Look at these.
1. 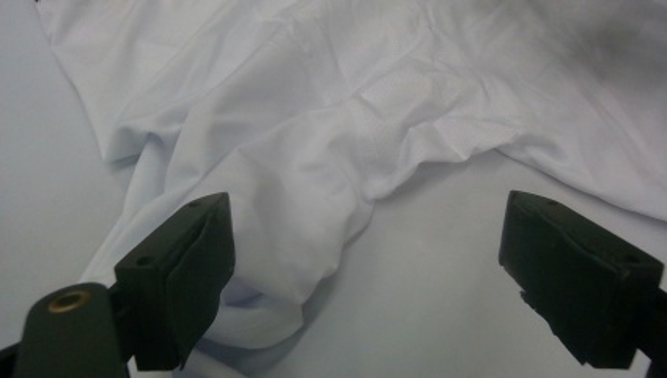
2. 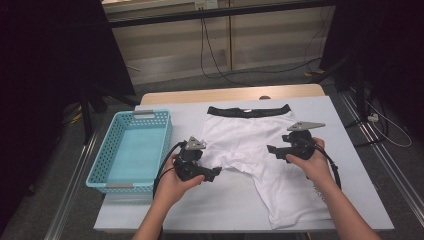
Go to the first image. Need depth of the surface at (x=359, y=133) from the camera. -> About 19.4 cm
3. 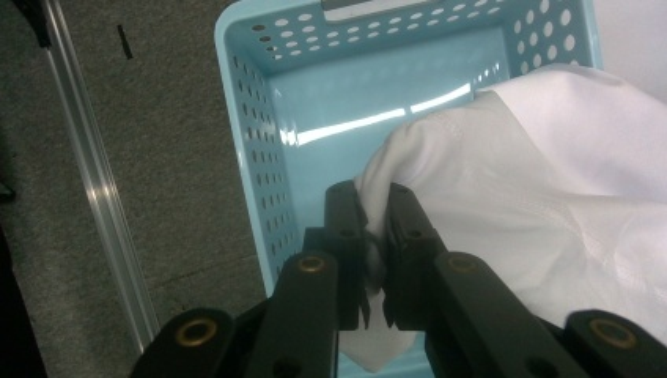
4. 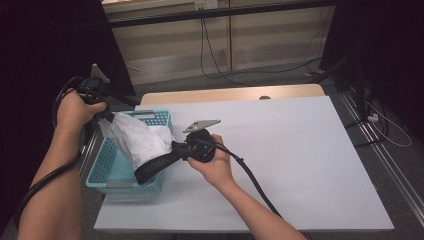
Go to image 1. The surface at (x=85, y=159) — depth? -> About 18.0 cm
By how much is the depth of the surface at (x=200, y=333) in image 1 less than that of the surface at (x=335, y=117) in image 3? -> 20.1 cm
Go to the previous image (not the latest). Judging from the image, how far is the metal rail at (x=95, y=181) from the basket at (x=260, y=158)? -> About 101.0 cm
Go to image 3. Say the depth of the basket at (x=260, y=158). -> About 22.3 cm
